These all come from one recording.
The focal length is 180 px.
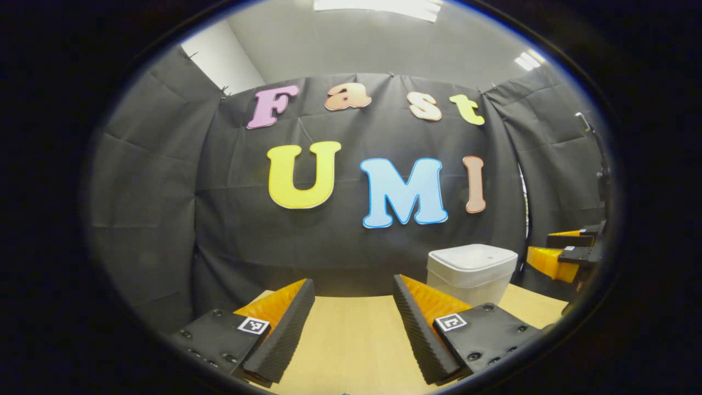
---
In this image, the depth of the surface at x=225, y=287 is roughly 65.9 cm.
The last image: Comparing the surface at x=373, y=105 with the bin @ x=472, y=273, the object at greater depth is the surface at x=373, y=105.
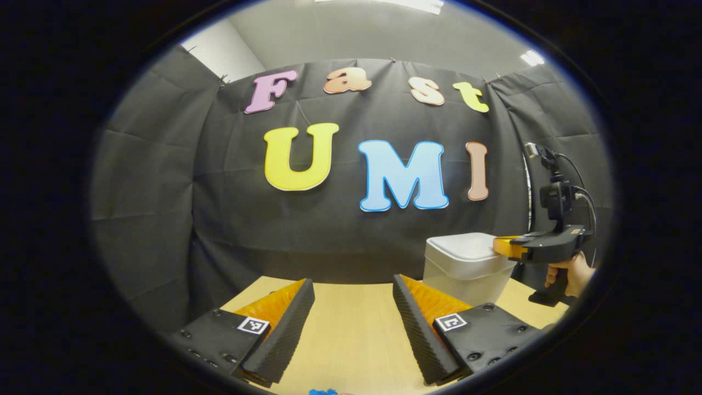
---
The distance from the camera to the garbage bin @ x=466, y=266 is 27.1 cm.
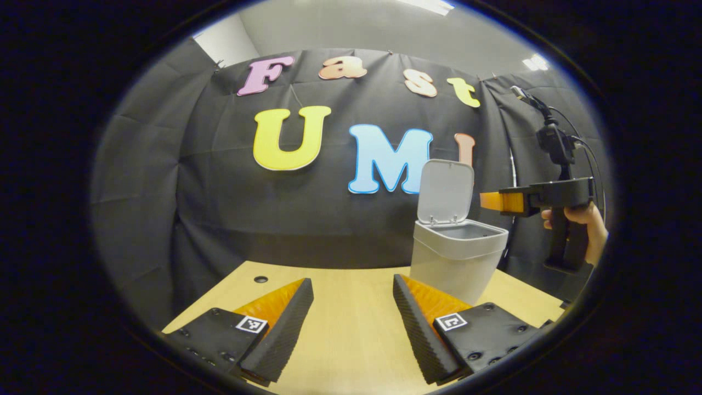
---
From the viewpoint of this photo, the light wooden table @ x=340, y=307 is 44.6 cm away.
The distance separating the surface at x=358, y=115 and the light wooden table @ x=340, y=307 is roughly 76.7 cm.
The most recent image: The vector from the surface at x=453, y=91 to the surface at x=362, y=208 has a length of 78.7 cm.
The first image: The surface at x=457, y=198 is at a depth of 63.1 cm.
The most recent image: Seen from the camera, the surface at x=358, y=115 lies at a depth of 60.8 cm.
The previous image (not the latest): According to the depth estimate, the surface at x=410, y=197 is 63.5 cm from the camera.
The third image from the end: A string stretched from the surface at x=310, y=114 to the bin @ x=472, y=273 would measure 87.5 cm.
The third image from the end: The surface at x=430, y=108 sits 67.2 cm from the camera.
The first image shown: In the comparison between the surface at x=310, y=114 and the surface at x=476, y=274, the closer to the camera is the surface at x=476, y=274.
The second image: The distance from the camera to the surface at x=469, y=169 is 60.3 cm.
